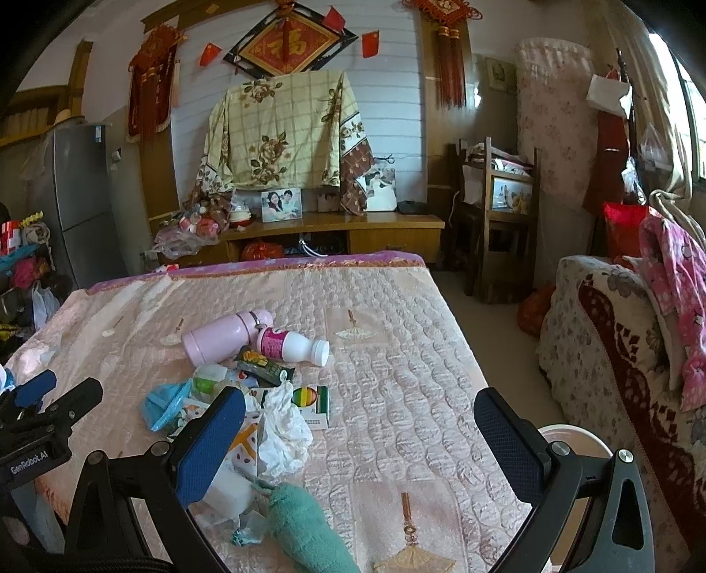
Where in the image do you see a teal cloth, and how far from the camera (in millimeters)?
(309, 529), 165 millimeters

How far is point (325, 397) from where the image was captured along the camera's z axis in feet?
1.059

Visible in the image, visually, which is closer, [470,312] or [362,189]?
[470,312]

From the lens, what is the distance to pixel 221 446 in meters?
0.081

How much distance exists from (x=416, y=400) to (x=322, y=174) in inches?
58.54

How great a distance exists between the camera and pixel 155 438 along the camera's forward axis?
276mm

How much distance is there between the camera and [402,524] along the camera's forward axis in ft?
0.667

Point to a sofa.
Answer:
(618,362)

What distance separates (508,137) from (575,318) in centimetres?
148.6

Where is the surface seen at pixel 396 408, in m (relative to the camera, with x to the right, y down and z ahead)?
(0.054, 0.123, 0.337)

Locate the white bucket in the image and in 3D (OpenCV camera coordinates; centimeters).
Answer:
(569, 437), at (38.2, 22.0, 33.5)

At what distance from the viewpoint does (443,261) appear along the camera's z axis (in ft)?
5.758

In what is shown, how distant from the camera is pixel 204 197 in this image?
4.562 feet

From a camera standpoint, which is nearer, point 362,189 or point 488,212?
point 488,212

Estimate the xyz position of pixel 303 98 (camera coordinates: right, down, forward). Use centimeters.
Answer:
(-29.8, -125.1, 119.7)

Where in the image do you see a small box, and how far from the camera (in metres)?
[316,406], 0.311 metres

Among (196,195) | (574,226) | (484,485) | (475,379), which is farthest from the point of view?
(196,195)

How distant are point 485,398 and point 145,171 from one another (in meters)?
2.355

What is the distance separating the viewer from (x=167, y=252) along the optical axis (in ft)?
4.179

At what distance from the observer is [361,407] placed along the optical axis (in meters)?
0.343

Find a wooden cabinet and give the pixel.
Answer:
(331, 229)

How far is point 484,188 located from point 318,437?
1.376 meters
